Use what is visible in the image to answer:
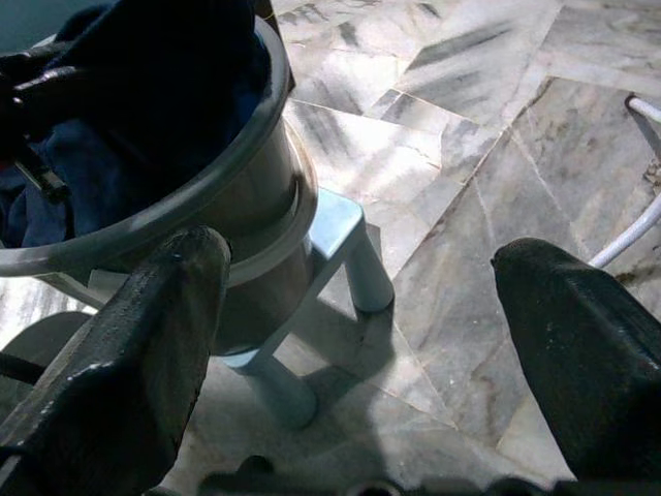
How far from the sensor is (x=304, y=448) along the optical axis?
2.353 feet

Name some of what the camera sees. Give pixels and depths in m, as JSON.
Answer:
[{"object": "small pale blue stool", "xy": [341, 243], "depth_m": 0.604}]

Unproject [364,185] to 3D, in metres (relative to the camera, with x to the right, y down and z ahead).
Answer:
(0.077, -0.138, 0.977)

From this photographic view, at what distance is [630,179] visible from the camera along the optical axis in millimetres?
871

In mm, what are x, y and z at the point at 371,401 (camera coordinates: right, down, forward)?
(71, 277, 737)

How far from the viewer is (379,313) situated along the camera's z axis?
2.663 feet

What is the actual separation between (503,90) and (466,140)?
199 millimetres

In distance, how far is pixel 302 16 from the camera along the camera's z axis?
142.2 cm

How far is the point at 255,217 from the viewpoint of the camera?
359 millimetres

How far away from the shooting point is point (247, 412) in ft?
2.531

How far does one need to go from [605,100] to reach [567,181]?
27.4 centimetres

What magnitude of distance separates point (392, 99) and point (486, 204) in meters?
0.408

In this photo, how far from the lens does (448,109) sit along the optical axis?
1064mm

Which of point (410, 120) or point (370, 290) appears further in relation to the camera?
point (410, 120)

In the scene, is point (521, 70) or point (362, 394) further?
point (521, 70)

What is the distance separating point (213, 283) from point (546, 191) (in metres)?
0.944

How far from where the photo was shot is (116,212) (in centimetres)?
29.4

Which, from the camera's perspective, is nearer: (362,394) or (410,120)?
(362,394)
